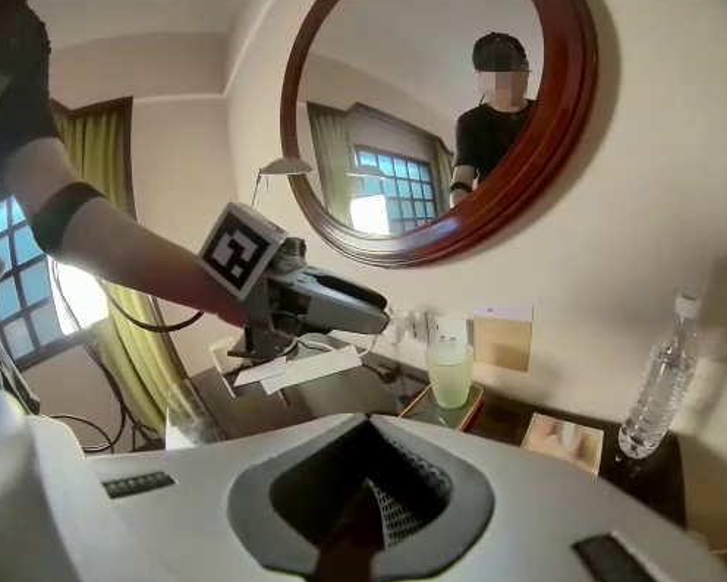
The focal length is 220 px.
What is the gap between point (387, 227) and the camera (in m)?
0.453

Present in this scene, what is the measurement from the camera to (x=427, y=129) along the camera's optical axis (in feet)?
1.070

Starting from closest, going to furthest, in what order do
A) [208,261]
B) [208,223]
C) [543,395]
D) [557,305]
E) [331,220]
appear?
[208,261] → [557,305] → [543,395] → [331,220] → [208,223]

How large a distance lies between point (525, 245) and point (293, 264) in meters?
0.314

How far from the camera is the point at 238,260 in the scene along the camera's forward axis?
184 millimetres

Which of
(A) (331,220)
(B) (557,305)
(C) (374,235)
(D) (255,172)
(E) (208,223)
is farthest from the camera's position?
(E) (208,223)

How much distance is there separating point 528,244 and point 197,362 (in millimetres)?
1553

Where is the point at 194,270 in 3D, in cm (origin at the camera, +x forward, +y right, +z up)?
(19.8, -17.5, 2.3)

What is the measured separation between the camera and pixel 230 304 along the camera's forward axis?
214mm

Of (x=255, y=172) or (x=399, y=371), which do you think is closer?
(x=399, y=371)

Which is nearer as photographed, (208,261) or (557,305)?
(208,261)

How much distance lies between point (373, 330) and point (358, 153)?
0.443 m

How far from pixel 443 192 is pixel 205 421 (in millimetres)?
700

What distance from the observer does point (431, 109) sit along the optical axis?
30.6 cm

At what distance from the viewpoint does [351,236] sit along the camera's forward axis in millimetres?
525

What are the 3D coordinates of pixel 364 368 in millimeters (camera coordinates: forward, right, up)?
(543, 1, -199)

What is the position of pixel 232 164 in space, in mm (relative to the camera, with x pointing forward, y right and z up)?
(1176, -821, 793)

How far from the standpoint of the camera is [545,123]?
18.6cm

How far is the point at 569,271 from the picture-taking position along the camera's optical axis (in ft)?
0.771

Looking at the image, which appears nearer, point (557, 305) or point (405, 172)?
point (557, 305)

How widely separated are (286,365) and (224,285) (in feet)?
1.619

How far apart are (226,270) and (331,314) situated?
10.6 centimetres

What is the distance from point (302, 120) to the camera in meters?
0.579
